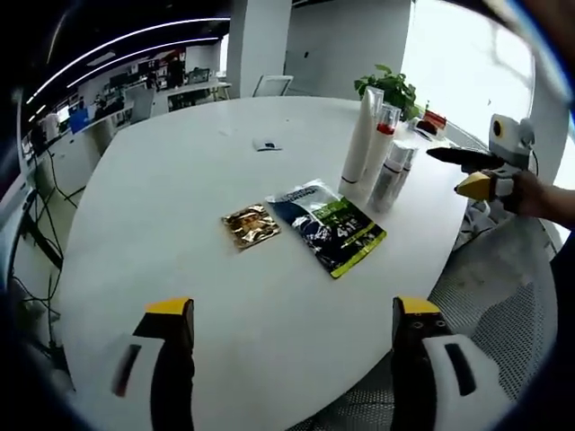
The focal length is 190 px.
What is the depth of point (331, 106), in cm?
98.4
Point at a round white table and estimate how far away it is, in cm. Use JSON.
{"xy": [161, 206], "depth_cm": 26.1}
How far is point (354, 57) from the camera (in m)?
1.949
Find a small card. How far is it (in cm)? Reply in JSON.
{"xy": [266, 145], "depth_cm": 44.3}
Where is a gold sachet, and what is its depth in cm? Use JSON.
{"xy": [251, 226], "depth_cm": 25.2}
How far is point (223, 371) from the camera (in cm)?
12.1
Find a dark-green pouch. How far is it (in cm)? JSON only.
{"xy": [327, 224], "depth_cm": 26.4}
